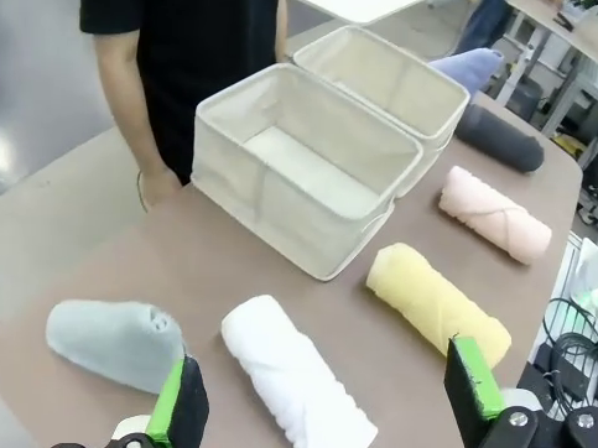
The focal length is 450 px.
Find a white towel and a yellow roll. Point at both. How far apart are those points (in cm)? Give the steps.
White towel: pixel (323, 423), depth ≈ 44.5 cm
Yellow roll: pixel (404, 280), depth ≈ 57.8 cm
Difference in the image plane ≈ 18.3 cm
Depth difference = 57.8 - 44.5 = 13.3 cm
Distance = √(difference in the image plane² + depth difference²) = √(18.3² + 13.3²) = 22.6 cm
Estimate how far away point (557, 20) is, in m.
1.638
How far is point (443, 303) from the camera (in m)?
0.562
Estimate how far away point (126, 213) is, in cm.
170.0
